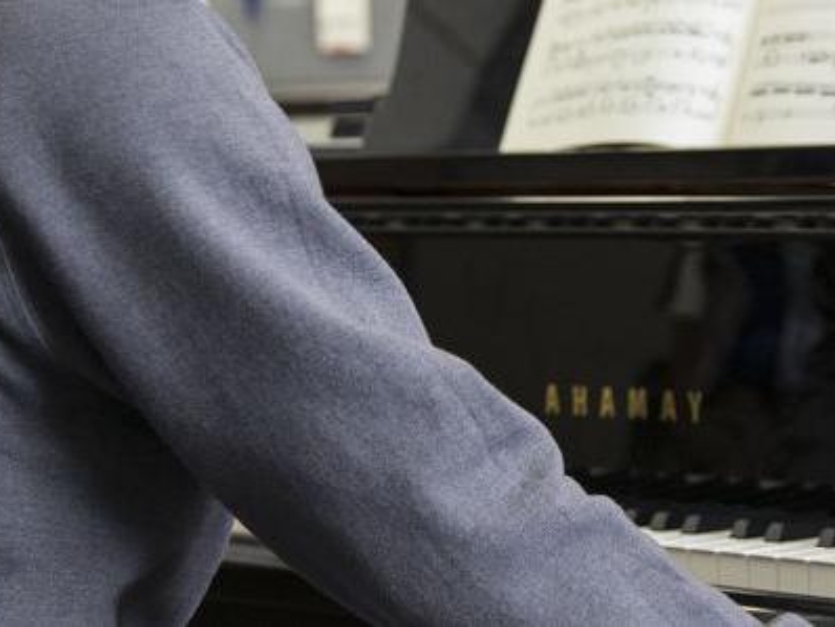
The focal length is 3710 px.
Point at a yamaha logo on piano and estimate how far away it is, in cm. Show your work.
Position in the image: (622, 403)
Opposite edges: (542, 401), (699, 405)
Size in the image = √((699 - 542)² + (405 - 401)²) = 157 px
Real size ≈ 12.0 cm
Depth = focal length × real size / size in the image = 3710 × 12.0 / 157 = 283.6 cm
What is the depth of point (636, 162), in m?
2.735
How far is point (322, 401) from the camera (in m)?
1.869
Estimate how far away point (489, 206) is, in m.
2.850
